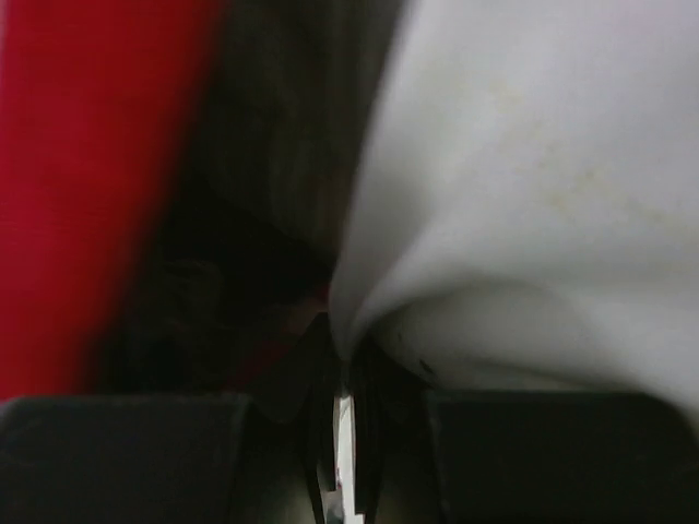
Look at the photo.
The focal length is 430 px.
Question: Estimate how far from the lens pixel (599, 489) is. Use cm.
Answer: Roughly 2.9 cm.

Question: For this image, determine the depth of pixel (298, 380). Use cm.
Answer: Roughly 8.4 cm.

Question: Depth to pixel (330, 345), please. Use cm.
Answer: Roughly 10.7 cm.

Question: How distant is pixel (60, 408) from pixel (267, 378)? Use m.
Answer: Roughly 0.055 m.

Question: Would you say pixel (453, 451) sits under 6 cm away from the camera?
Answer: Yes.

